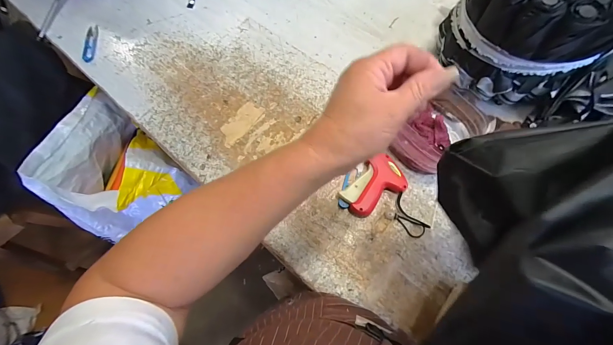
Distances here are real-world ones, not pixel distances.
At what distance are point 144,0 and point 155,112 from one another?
37.1 cm

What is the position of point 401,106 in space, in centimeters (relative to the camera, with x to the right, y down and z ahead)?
(6.8, -4.7, 19.5)

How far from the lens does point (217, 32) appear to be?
676mm

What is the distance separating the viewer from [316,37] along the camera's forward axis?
0.67 metres

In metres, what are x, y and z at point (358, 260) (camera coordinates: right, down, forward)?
(0.090, 0.153, 0.474)

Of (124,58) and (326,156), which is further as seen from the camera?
(124,58)

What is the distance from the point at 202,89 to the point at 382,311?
1.880 ft

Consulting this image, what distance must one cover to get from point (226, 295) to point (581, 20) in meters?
1.27

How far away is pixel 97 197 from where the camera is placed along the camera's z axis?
25.32 inches

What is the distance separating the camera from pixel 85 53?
2.162ft

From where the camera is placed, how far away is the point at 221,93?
2.000 ft

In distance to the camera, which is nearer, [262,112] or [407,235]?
[407,235]

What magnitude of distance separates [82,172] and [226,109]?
0.42 meters

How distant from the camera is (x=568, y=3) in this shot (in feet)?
1.22

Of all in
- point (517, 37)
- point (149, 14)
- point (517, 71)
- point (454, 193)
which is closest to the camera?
point (454, 193)

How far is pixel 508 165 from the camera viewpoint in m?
0.20

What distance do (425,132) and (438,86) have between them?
334 mm

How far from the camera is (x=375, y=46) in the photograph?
652mm

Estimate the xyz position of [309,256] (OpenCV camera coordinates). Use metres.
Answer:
(0.005, 0.147, 0.476)

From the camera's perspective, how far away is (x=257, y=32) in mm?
676

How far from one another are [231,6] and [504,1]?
0.60 meters

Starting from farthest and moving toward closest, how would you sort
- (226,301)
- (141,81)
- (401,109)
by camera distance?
(226,301)
(141,81)
(401,109)

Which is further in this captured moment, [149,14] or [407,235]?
[149,14]
